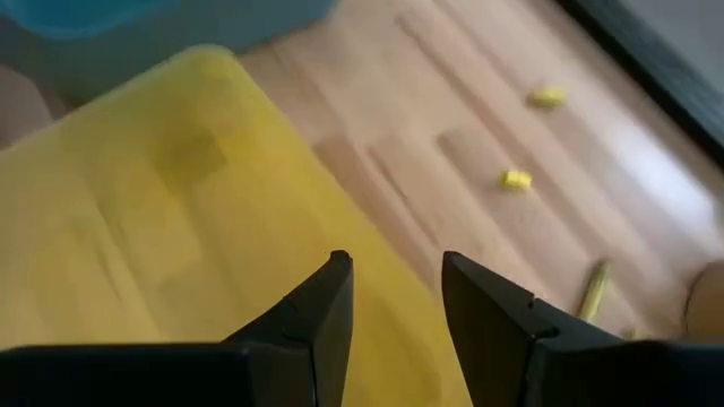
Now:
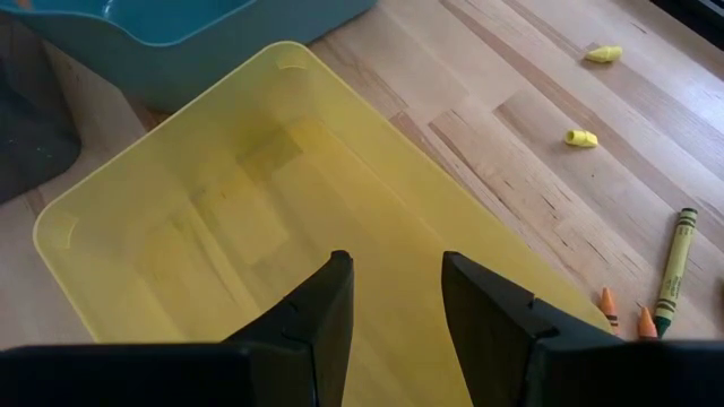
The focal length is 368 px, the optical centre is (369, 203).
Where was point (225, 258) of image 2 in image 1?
[129, 275]
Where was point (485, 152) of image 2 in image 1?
[420, 184]
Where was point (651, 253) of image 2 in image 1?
[565, 303]
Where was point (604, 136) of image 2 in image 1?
[538, 178]
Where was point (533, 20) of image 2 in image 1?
[485, 52]
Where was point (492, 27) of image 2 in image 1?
[444, 53]
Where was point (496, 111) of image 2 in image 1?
[437, 142]
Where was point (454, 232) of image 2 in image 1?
[377, 266]
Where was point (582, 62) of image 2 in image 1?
[526, 102]
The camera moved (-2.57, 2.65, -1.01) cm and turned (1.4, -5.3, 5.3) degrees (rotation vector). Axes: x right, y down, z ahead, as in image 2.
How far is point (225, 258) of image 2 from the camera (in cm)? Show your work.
In image 1: (129, 275)
Lens distortion: small
Corrected for the turn = (129, 275) rotated by (-1.4, 5.3, -5.3) degrees = (181, 300)
Shift in x = 181 - 225 = -44 px
Pixels from centre = 181 - 369 = -188 px
Depth = (focal length * move right - pixels from centre * move ahead) / shift = (368 * (-2.57) - (-188) * (-1.01)) / (-44) = (-945.76 - 189.88) / (-44) = -1135.64 / (-44) = 25.8 cm
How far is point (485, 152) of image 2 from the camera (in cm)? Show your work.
In image 1: (420, 184)
Lens distortion: small
Corrected for the turn = (420, 184) rotated by (-1.4, 5.3, -5.3) degrees = (454, 186)
Shift in y = 186 - 152 = 34 px
Pixels from centre = 186 - 203 = -17 px
Depth = (focal length * move down - pixels from centre * move ahead) / shift = (368 * 2.65 - (-17) * (-1.01)) / 34 = (975.2 - 17.17) / 34 = 958.03 / 34 = 28.2 cm
